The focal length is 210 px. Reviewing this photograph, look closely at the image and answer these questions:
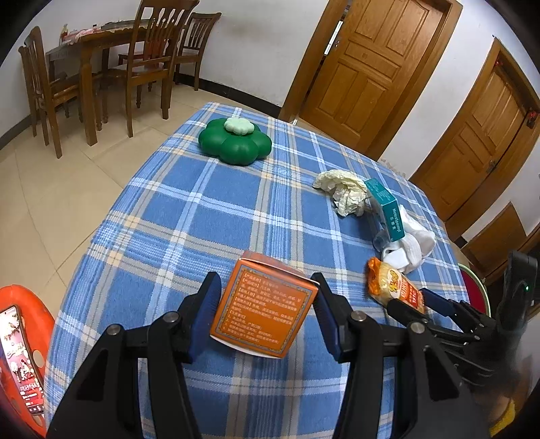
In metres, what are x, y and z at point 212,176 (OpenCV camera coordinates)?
(-0.061, -0.052, 0.220)

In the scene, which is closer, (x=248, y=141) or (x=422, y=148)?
(x=248, y=141)

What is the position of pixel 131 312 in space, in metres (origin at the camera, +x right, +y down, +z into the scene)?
(-0.097, 0.063, 0.114)

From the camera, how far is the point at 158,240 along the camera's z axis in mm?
156

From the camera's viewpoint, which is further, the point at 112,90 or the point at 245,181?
the point at 112,90

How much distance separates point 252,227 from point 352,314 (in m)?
0.135

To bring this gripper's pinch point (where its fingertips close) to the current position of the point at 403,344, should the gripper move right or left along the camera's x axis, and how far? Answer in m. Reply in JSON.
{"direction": "right", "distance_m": 0.054}

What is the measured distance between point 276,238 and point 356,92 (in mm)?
2003

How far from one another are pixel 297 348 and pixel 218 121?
10.97 inches

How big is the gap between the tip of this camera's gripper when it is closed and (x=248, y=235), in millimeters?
64

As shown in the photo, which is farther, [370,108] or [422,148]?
[370,108]

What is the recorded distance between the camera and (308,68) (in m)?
1.403

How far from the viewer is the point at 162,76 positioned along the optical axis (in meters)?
0.982

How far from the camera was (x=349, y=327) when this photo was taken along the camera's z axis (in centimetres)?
7.0

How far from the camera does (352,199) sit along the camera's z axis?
0.763ft

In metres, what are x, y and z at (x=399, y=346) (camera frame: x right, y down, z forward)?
(0.052, 0.048, 0.058)

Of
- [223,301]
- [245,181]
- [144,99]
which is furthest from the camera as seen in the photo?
[144,99]

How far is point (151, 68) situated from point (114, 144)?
55.1 cm

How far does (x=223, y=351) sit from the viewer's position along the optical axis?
12.0cm

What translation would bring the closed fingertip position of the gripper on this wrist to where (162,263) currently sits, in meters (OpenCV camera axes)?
(-0.081, -0.003, 0.015)

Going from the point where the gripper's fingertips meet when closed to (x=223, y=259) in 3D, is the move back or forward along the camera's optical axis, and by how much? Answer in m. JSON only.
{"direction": "forward", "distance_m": 0.035}

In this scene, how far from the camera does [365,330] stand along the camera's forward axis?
64 mm

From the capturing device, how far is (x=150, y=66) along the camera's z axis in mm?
903

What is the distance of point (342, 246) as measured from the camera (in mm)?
216

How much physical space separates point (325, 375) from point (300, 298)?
9.1 cm

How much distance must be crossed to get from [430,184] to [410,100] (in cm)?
96.0

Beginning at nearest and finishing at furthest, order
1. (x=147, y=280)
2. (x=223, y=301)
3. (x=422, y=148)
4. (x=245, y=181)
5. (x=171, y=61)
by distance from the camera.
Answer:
(x=223, y=301)
(x=147, y=280)
(x=245, y=181)
(x=171, y=61)
(x=422, y=148)
